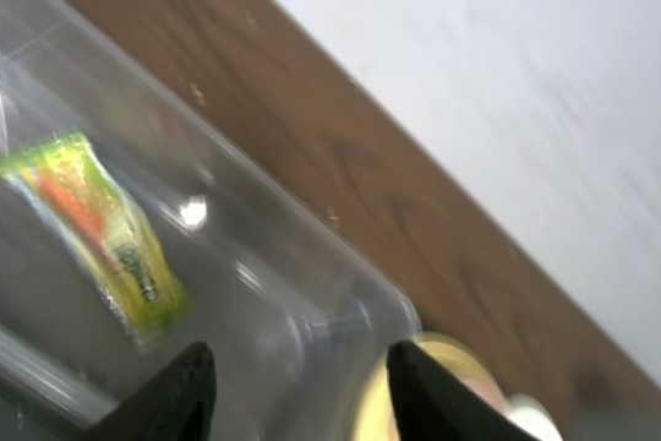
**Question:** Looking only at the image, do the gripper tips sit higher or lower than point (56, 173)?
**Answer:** lower

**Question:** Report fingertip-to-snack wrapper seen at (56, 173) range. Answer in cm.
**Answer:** 21.2

